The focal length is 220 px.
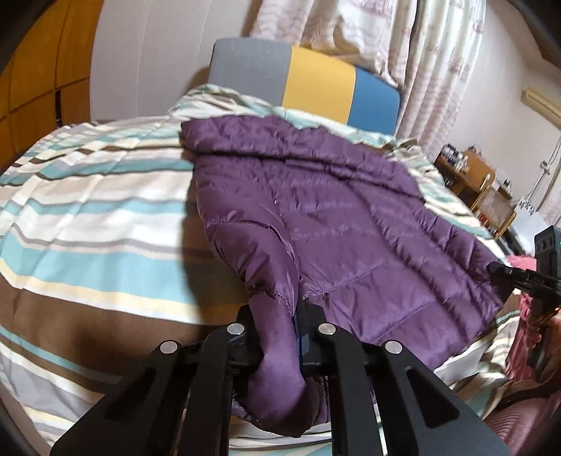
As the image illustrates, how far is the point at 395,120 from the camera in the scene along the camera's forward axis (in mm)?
1089

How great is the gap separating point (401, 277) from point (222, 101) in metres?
0.85

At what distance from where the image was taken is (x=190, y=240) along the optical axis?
0.19 meters

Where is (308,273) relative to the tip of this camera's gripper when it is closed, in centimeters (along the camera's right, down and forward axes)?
(2.4, -0.1, 5.2)

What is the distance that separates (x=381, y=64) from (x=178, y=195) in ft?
4.51

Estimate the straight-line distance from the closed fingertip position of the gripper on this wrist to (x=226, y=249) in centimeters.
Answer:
4.3

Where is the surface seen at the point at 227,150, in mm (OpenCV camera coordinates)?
(-79, -123, 294)

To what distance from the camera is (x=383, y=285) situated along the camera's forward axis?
190 millimetres

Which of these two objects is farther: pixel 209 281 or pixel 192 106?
pixel 192 106

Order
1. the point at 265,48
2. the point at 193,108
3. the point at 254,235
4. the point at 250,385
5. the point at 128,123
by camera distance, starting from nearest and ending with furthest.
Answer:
the point at 250,385
the point at 254,235
the point at 128,123
the point at 193,108
the point at 265,48

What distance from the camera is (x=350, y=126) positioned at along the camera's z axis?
1.04 m

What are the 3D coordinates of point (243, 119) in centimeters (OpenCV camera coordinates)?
(-7.3, -22.6, 38.0)

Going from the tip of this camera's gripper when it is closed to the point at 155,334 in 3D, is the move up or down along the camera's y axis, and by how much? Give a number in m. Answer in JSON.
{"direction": "down", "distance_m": 0.036}

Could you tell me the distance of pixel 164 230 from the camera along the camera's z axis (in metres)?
0.19

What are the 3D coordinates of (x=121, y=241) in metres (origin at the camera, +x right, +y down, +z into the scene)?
(-0.154, 0.007, 0.168)

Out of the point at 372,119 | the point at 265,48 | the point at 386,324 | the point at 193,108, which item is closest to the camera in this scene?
the point at 386,324

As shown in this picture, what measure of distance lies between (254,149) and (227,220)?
19.3 centimetres

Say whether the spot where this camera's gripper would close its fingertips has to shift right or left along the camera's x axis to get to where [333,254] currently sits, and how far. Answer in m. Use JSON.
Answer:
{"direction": "right", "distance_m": 0.052}

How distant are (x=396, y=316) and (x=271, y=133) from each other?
346 mm

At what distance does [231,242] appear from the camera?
0.13 meters

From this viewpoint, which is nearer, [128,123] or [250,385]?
[250,385]

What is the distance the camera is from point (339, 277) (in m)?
0.19

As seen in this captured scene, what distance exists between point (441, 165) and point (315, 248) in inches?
73.48

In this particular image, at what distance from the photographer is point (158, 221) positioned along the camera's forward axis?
200mm

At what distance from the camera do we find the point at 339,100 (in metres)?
0.95

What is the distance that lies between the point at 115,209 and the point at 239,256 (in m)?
0.18

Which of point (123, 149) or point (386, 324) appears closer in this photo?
point (386, 324)
